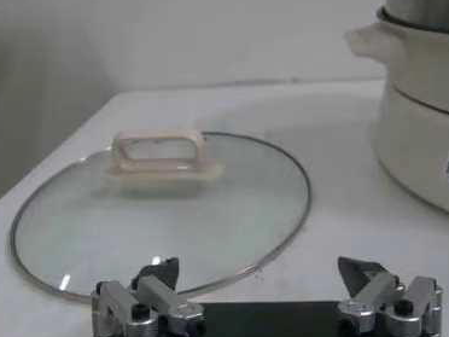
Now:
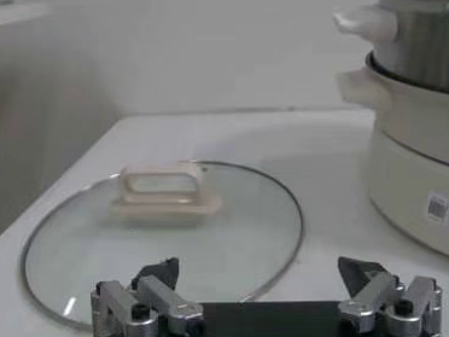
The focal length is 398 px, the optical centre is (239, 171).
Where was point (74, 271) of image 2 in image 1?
[67, 241]
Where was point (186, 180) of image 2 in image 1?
[184, 145]
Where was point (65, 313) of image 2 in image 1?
[60, 288]
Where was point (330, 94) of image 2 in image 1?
[335, 64]
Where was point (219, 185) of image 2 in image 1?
[220, 155]
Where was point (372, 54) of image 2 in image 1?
[384, 8]
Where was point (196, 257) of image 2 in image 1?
[195, 229]
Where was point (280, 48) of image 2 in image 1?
[283, 16]
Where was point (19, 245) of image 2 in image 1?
[10, 216]
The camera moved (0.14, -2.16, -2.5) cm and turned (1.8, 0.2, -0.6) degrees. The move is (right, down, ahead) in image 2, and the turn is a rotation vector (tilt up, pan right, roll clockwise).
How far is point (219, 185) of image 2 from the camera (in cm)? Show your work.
Match in image 1: (220, 155)
Lens distortion: small
Without the rotation = (220, 155) rotated by (-1.8, -0.2, 0.6) degrees = (219, 167)
Disparity in y = 167 - 185 = -18 px
Pixels from centre = 167 - 171 = -4 px
Depth = (focal length * move down - pixels from centre * move ahead) / disparity = (398 * (-2.16) - (-4) * (-2.5)) / (-18) = (-859.68 - 10) / (-18) = -869.68 / (-18) = 48.3 cm
